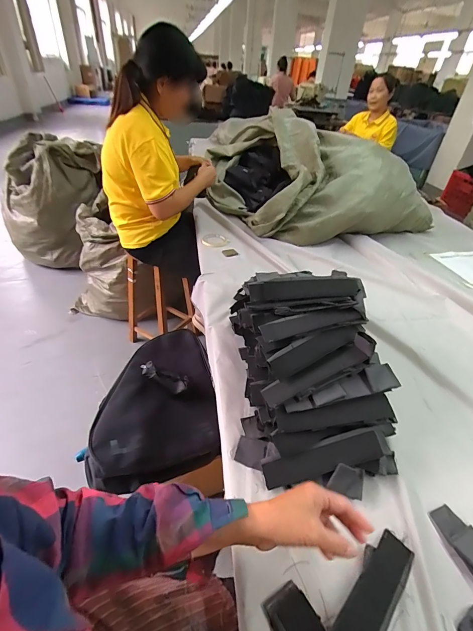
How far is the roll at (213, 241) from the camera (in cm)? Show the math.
Edge pixels: (201, 240), (228, 240)
Real size ~ 10.3 cm
Size in pixels = 228 - 201 = 27 px
Focal length ~ 310 px
Distance from the camera = focal length * real size / size in pixels = 310 * 10.3 / 27 = 118.3 cm
